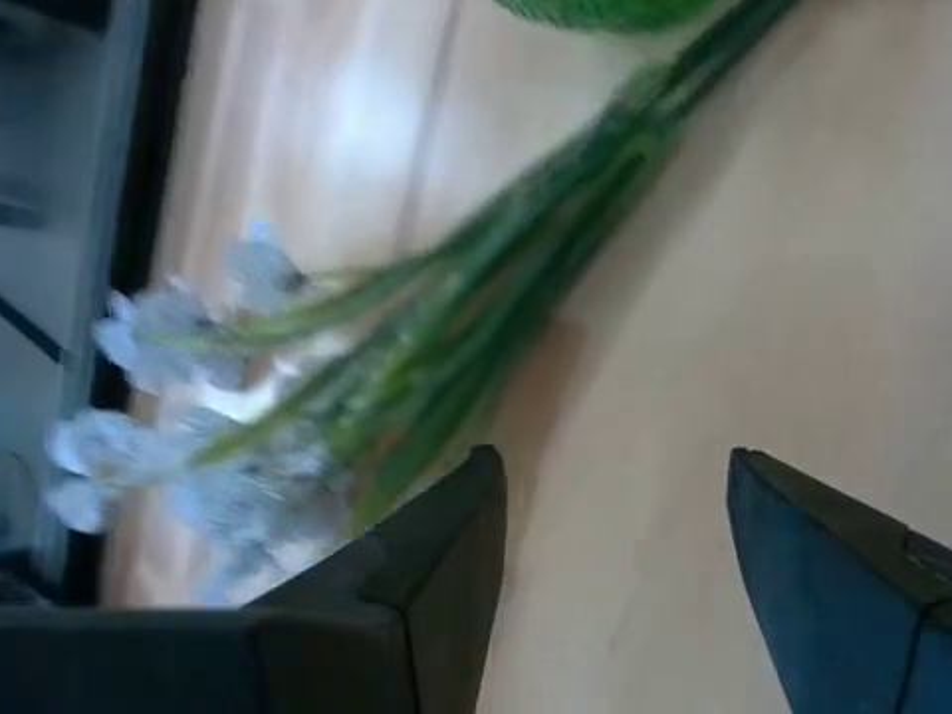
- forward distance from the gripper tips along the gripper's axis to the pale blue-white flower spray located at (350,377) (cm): 6.7
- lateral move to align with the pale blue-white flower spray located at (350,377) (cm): left: 6.8
